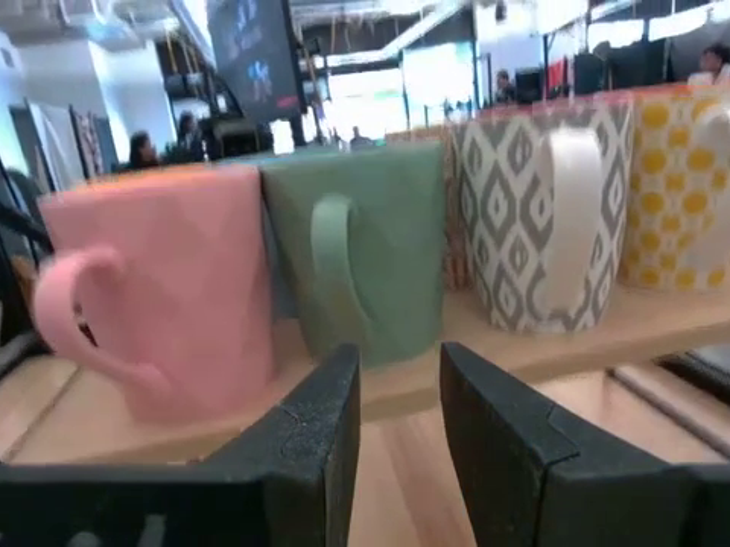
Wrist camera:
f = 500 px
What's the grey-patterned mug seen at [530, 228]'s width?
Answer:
7.6 centimetres.
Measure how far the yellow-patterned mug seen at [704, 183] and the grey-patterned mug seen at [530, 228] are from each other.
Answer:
9.4 centimetres.
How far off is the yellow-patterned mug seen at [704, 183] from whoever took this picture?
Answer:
23.4 centimetres.
